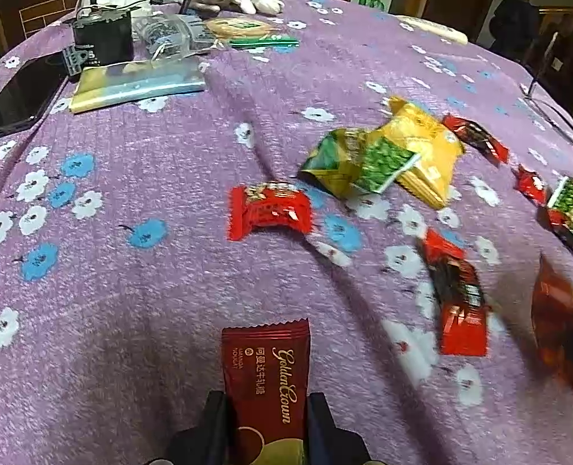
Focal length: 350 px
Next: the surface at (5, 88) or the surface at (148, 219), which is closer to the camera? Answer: the surface at (148, 219)
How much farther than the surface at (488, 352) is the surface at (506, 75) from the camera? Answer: ~34.3 cm
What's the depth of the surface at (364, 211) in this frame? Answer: ~18.8 cm
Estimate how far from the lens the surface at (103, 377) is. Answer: ~11.5 cm
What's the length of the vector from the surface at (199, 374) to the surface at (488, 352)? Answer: ~13.8 cm
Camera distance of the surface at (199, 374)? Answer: ~12.2 cm
